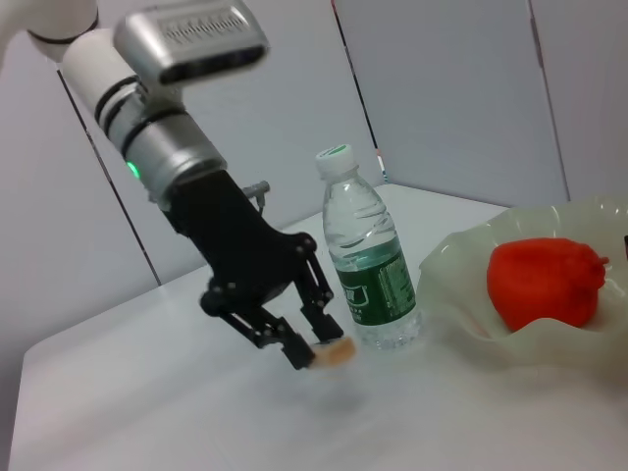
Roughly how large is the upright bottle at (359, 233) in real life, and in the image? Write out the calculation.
True size ≈ 17.8 cm
Endpoints: (332, 149), (397, 345)
Size in the image = sqrt((397 - 332)^2 + (345 - 149)^2) = 206 px
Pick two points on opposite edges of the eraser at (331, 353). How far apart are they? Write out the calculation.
True size ≈ 3.1 cm
Endpoints: (313, 358), (356, 347)
Size in the image = sqrt((356 - 313)^2 + (358 - 347)^2) = 44 px
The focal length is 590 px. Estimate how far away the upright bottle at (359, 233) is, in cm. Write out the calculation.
Depth = focal length * true size / size in the image = 590 * 17.8 / 206 = 51.0 cm
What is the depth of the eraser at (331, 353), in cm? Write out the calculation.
Depth = focal length * true size / size in the image = 590 * 3.1 / 44 = 41.6 cm
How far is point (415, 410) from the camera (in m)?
0.43
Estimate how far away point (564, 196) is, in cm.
62.9
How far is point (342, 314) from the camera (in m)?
0.61
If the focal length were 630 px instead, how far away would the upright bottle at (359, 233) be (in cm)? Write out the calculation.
Depth = focal length * true size / size in the image = 630 * 17.8 / 206 = 54.4 cm
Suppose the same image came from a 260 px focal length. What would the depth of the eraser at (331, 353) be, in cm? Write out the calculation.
Depth = focal length * true size / size in the image = 260 * 3.1 / 44 = 18.3 cm
